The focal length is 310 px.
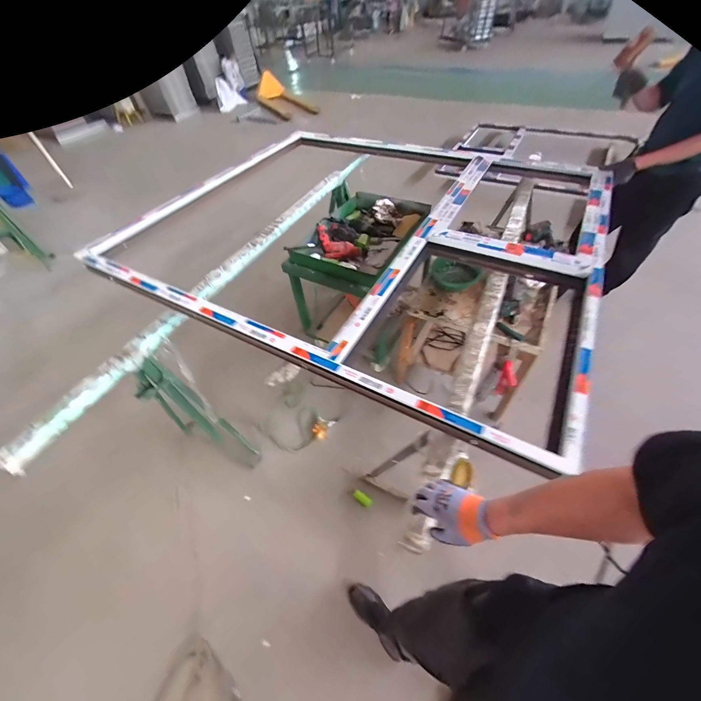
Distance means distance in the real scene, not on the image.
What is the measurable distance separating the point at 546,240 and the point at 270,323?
2.215 m

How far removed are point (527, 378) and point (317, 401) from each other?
1221 mm

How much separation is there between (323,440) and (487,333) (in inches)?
39.96

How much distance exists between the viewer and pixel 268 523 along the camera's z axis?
4.756 ft

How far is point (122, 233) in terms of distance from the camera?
1411 millimetres

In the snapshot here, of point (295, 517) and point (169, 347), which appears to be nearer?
point (169, 347)

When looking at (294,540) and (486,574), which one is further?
(294,540)

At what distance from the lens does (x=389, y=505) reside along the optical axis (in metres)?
1.350

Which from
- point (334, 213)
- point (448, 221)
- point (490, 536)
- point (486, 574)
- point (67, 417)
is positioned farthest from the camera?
point (334, 213)

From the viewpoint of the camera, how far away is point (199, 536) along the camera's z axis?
1469mm

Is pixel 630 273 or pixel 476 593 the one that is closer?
pixel 476 593

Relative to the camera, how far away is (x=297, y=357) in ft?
2.908

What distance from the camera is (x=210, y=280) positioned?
4.061 feet

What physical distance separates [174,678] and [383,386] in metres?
1.491

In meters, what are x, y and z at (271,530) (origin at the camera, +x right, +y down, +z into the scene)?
(-0.371, 0.845, 1.433)

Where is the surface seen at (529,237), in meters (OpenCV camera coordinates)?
(0.913, -0.579, 1.559)

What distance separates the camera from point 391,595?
46.15 inches

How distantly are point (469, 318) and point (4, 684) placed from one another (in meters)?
2.269

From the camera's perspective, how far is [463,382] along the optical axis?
0.847m

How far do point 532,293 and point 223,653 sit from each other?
6.330 feet

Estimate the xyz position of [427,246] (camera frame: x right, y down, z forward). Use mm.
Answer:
(319, -430, 1257)

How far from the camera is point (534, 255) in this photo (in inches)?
42.31

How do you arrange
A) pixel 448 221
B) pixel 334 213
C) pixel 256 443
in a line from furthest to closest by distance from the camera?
pixel 334 213 > pixel 256 443 > pixel 448 221
